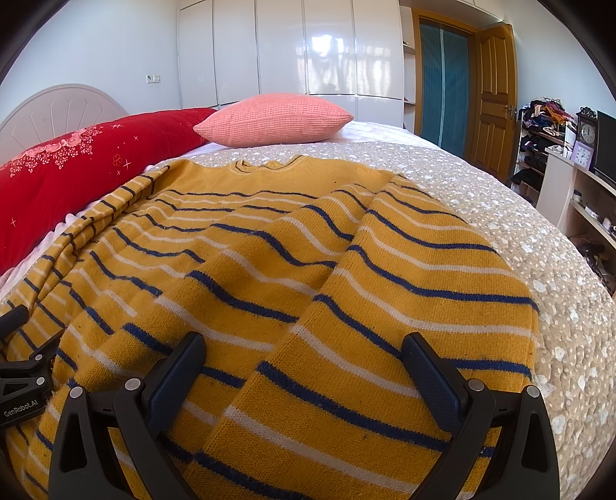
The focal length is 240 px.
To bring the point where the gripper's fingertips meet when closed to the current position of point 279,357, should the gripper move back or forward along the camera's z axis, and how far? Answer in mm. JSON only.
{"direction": "back", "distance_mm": 41}

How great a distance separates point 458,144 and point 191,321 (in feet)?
11.35

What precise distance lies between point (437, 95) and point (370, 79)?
1.28 meters

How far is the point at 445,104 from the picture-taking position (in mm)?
2029

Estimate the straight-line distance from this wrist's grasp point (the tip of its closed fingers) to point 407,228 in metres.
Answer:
0.10

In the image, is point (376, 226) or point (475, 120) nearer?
point (376, 226)

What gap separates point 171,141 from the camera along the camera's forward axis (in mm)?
618

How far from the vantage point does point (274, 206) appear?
21.6 centimetres

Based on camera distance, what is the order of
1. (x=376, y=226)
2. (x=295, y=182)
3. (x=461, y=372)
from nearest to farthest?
(x=461, y=372)
(x=376, y=226)
(x=295, y=182)

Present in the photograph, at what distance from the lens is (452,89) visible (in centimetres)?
186.3

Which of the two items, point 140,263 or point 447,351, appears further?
point 140,263

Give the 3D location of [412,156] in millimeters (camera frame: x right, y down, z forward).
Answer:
(233, -230, 425)

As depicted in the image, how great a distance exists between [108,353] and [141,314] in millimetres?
27

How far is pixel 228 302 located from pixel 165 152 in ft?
2.42

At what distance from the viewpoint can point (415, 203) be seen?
0.610 ft

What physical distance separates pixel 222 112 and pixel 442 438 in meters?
0.71

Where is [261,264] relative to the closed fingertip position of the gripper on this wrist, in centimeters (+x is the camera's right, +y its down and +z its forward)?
(-2.4, -3.7, 0.3)

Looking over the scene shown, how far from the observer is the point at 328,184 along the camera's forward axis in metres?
0.26

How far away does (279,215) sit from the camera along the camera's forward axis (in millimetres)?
201

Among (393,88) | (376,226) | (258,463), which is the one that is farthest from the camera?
(393,88)

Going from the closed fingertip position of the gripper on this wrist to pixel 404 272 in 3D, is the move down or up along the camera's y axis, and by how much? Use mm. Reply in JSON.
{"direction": "up", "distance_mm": 32}

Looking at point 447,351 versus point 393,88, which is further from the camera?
point 393,88

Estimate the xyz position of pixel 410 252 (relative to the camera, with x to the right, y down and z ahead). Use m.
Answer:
(0.072, -0.008, 0.147)

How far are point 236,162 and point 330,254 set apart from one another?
0.33m

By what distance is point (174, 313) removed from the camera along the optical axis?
0.10 m

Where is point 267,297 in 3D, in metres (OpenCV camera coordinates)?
(-0.018, 0.017, 0.123)

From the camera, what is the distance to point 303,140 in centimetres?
56.3
